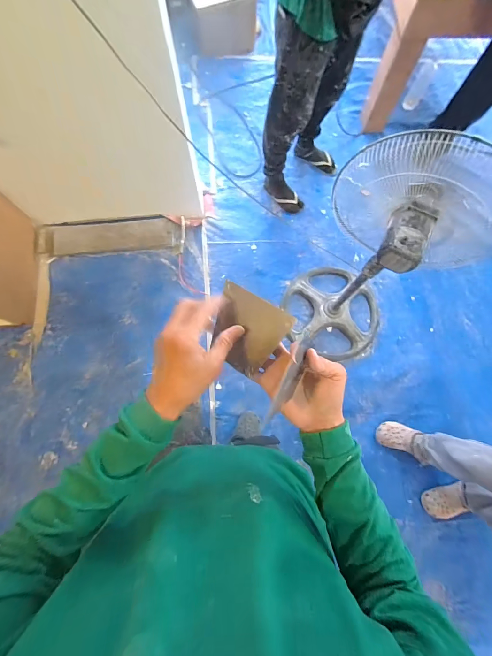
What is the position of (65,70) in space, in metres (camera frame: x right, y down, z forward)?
(-0.754, -1.076, 1.284)

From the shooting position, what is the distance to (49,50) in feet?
4.065

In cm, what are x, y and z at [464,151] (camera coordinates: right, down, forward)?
(111.5, -90.2, 156.8)

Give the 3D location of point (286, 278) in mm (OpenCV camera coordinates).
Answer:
(209, -253, 1582)

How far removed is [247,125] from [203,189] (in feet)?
1.551

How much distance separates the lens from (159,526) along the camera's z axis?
32.4 centimetres

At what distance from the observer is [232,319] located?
15.85 inches

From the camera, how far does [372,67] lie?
1.684 metres

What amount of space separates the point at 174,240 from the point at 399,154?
1230 mm

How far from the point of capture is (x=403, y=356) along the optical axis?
148.9 centimetres

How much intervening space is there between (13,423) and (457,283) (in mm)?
2234

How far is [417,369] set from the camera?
4.734 feet

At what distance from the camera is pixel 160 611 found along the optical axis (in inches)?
8.91

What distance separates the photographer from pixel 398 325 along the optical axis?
1.515m

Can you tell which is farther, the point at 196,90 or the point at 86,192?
the point at 196,90

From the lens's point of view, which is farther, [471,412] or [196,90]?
[196,90]

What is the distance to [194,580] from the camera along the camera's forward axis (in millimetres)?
258

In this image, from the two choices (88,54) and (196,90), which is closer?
(88,54)

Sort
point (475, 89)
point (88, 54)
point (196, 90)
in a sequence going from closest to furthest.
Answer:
point (88, 54) → point (475, 89) → point (196, 90)

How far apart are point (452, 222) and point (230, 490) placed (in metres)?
1.843

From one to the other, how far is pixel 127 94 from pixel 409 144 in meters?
1.342

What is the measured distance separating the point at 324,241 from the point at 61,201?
4.407 ft

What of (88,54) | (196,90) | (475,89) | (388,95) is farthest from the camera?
(196,90)
